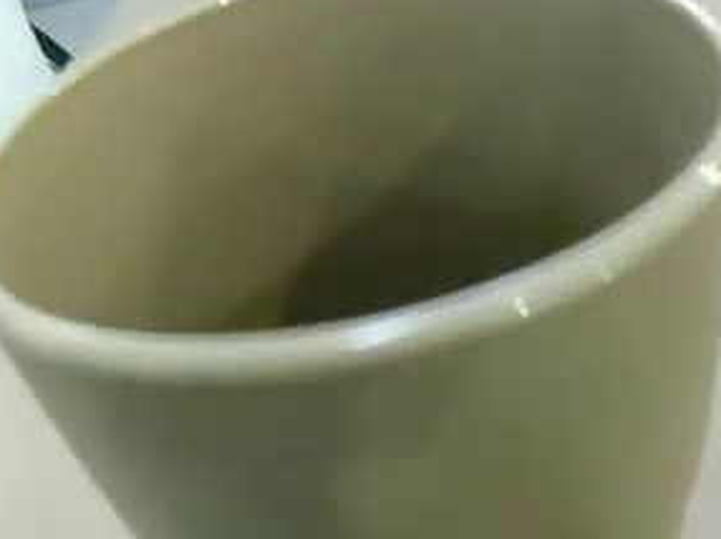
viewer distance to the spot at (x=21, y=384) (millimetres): 325
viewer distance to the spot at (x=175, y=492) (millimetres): 83
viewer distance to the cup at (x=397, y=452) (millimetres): 74
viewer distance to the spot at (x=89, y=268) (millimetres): 119
